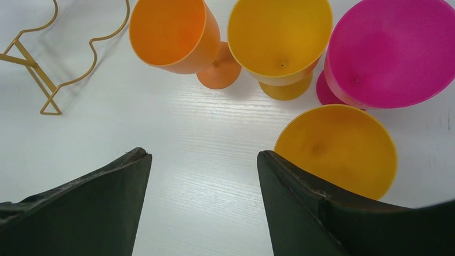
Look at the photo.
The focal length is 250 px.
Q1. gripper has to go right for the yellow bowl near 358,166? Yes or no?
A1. Yes.

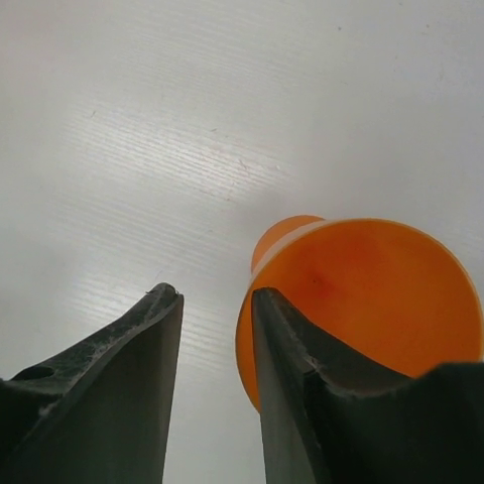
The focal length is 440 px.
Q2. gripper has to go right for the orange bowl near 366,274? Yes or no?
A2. Yes.

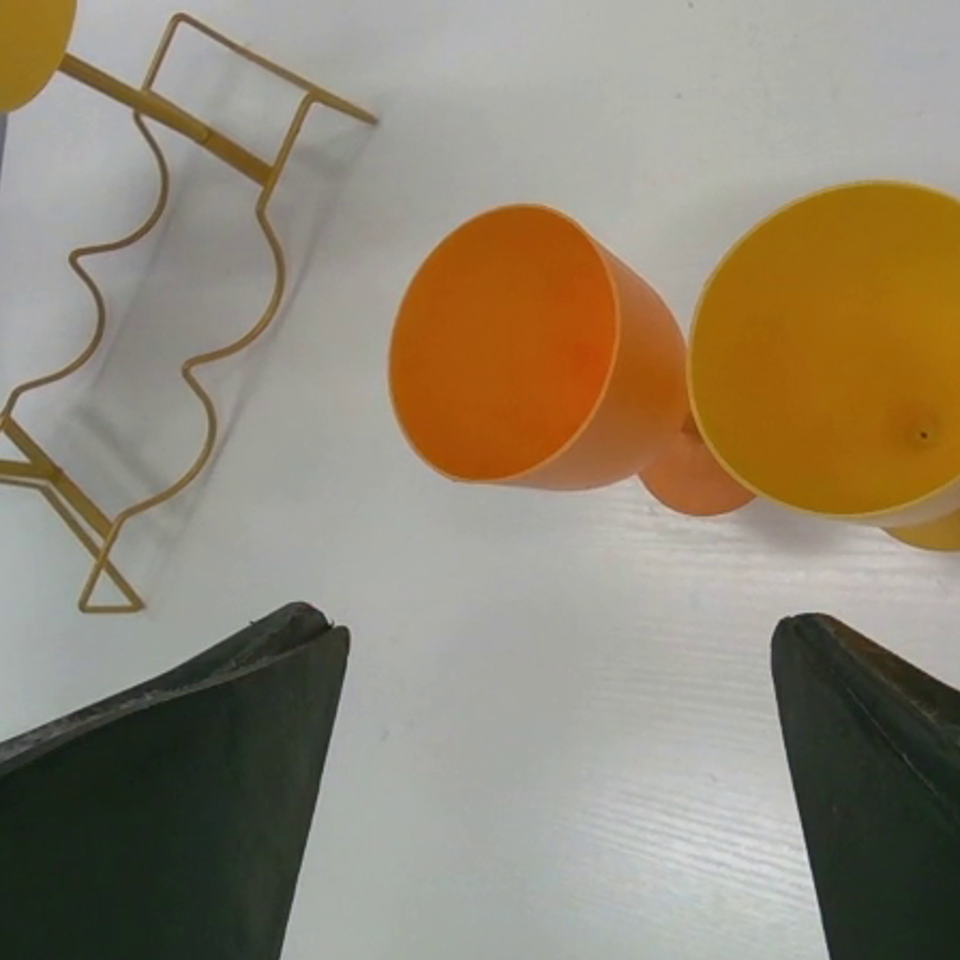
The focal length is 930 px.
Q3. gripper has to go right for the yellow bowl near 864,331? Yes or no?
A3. Yes.

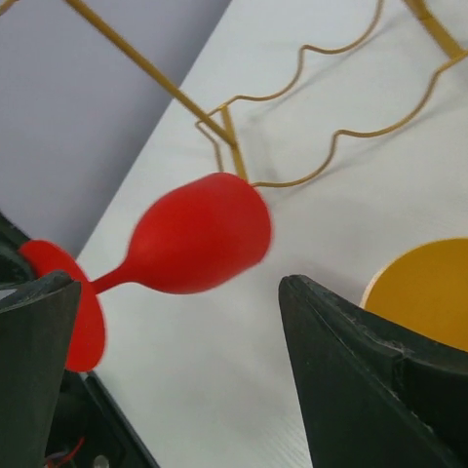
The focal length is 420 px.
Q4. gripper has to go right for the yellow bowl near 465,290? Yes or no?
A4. Yes.

